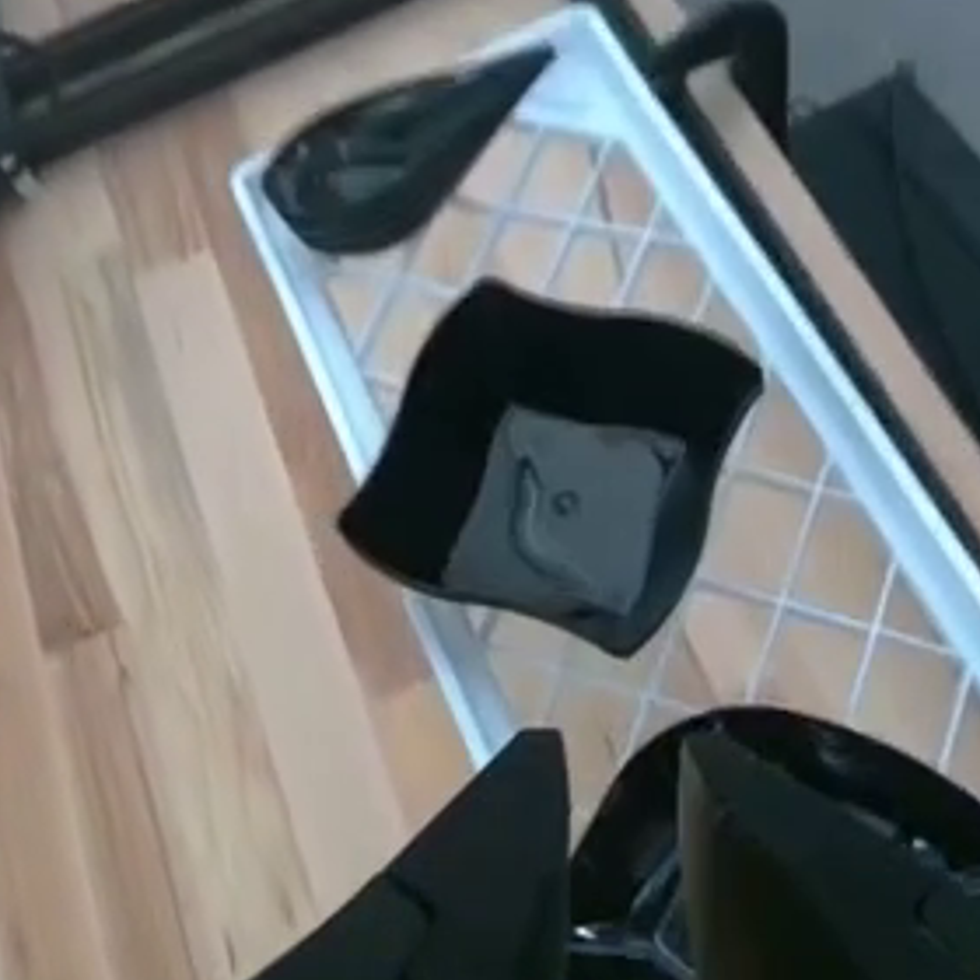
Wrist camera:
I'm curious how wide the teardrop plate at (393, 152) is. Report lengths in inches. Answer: 1.6 inches
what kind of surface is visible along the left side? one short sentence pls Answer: It's a wooden surface with planks in mixed light and reddish-brown tones.
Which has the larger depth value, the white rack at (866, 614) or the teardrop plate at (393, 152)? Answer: the teardrop plate
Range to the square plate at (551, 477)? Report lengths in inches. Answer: 12.7 inches
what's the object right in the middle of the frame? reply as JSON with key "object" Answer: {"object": "black square bowl with wavy edges"}
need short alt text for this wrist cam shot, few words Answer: Gripper above black dishes and a white rack
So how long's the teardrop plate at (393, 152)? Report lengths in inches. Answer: 3.4 inches
